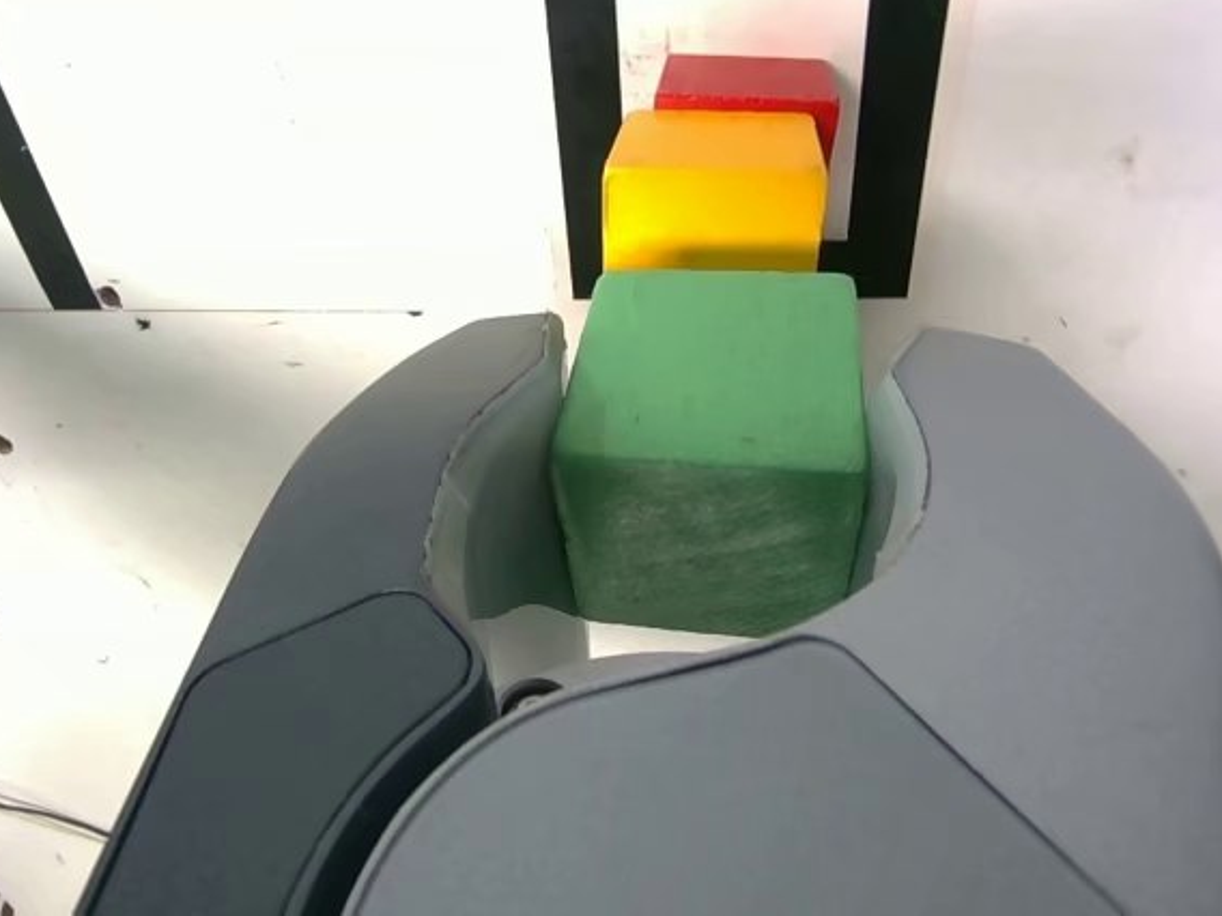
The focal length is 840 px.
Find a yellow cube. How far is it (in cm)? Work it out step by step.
Position in the image: (706, 190)
Edge pixels: (603, 190), (825, 190)
Size in pixels = 825 - 603 = 222 px
True size ≈ 3.9 cm
Distance = focal length * true size / size in pixels = 840 * 3.9 / 222 = 14.8 cm
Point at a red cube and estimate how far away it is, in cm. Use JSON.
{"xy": [695, 82], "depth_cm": 18.7}
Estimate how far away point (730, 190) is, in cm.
14.7
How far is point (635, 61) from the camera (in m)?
0.22
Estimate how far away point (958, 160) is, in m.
0.22
